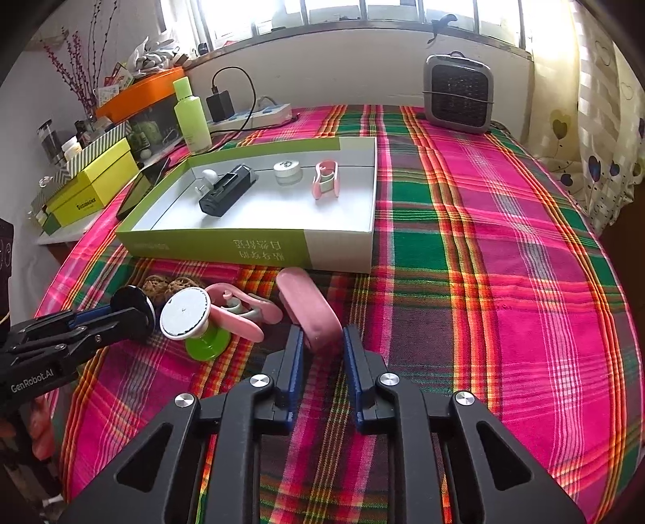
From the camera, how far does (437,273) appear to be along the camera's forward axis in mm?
149

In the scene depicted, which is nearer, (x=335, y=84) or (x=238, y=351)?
(x=238, y=351)

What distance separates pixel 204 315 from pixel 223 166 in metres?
0.23

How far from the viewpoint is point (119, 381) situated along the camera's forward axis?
124 mm

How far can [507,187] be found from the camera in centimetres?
20.5

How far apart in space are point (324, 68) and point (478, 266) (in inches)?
23.34

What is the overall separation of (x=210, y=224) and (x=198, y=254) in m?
0.05

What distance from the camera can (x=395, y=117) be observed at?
1.234 feet

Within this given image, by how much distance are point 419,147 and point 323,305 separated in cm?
25.7

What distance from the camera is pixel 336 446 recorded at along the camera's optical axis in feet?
0.31

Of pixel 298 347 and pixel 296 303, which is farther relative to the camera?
pixel 296 303

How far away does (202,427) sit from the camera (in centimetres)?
6.2

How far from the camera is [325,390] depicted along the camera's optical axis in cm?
11.5

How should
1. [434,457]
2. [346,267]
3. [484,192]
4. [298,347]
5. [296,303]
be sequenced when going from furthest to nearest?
[484,192], [346,267], [296,303], [298,347], [434,457]

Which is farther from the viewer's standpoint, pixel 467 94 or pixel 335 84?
pixel 335 84

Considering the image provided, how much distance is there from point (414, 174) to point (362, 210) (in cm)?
8.6

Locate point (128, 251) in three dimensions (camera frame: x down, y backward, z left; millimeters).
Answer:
(-20, -205, 202)

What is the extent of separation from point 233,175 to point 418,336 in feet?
0.73

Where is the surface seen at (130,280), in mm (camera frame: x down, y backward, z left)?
(9, -191, 185)

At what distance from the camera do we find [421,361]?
117 mm

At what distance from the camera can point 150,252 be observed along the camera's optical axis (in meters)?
0.19

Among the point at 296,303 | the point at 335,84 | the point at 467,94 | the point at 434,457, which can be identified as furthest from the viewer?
the point at 335,84

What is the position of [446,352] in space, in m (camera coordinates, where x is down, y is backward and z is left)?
(0.044, -0.117, -0.068)
